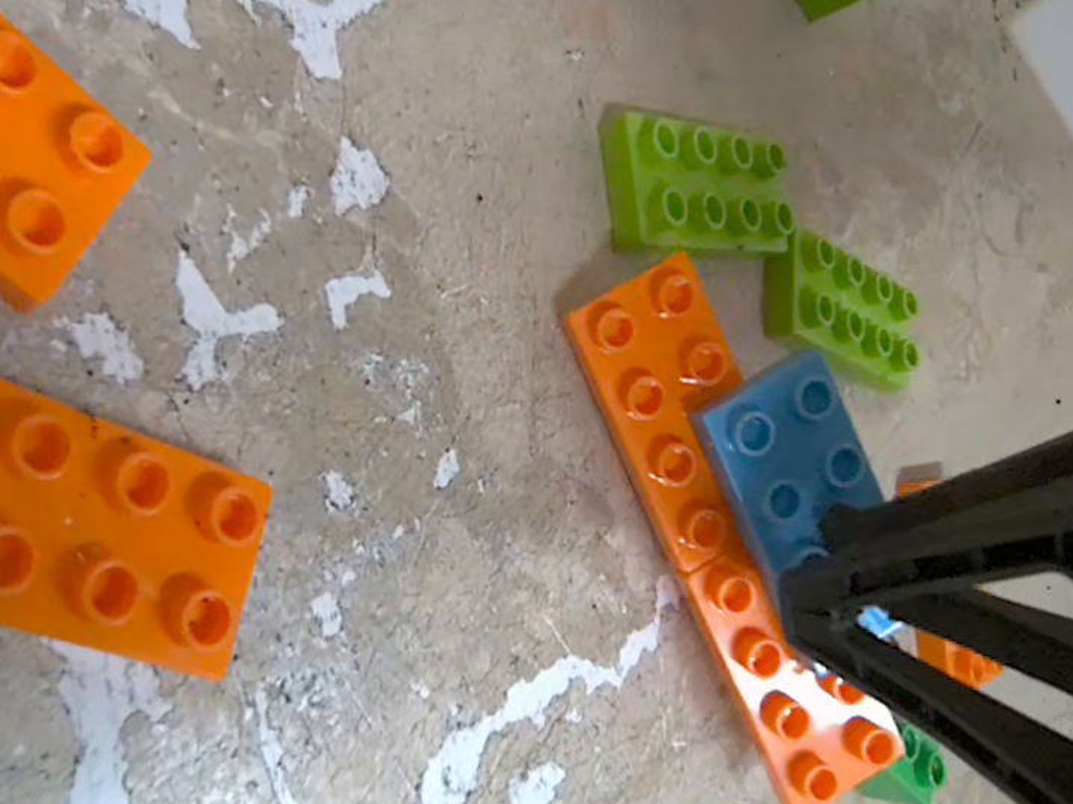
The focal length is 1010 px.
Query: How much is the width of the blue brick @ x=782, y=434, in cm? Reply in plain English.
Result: From the image, the width of the blue brick @ x=782, y=434 is estimated at 3.2 centimeters.
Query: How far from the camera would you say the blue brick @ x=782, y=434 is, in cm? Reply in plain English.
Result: The picture puts the blue brick @ x=782, y=434 at a depth of 22.2 centimeters.
